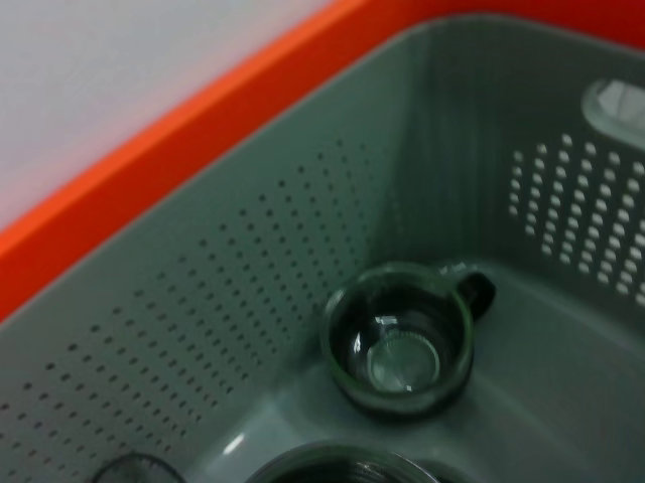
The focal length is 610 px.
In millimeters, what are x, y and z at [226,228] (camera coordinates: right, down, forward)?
(-36, -7, 245)

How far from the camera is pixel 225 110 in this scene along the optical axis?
8.39 inches

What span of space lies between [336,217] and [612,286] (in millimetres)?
140

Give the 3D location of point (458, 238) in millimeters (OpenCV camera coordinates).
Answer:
(78, -4, 340)

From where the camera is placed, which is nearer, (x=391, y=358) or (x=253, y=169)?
(x=253, y=169)

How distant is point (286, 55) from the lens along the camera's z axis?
0.217m

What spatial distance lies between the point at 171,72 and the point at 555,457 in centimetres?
24.5

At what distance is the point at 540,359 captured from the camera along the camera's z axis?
321 mm

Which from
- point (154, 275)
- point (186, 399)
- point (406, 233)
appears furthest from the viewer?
point (406, 233)

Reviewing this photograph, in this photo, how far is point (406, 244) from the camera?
0.339 m

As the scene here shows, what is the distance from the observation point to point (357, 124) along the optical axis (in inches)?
10.11

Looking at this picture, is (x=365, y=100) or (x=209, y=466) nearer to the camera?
(x=365, y=100)

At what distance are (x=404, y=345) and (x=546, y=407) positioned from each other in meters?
0.076

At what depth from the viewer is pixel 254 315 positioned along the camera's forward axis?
0.958 feet

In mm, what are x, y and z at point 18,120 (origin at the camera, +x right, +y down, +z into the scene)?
(-88, -37, 183)

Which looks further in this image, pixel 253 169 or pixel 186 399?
pixel 186 399

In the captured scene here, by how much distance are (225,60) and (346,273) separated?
14.0cm

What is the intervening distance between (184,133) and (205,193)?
2.7 centimetres

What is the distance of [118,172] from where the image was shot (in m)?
0.201

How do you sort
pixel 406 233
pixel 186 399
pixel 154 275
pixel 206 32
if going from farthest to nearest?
pixel 406 233
pixel 186 399
pixel 154 275
pixel 206 32

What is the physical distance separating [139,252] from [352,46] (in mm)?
110

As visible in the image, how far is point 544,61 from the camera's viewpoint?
0.236m

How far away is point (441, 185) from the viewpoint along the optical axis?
308mm
